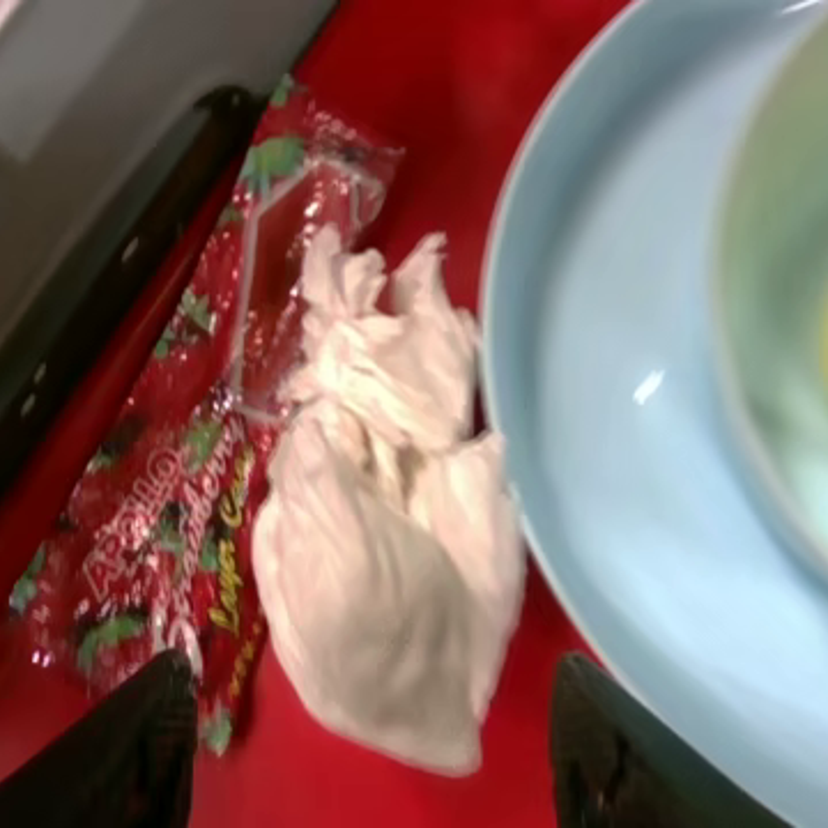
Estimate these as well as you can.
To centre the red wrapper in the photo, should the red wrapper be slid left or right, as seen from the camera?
right
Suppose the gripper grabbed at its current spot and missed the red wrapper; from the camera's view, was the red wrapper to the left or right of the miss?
left
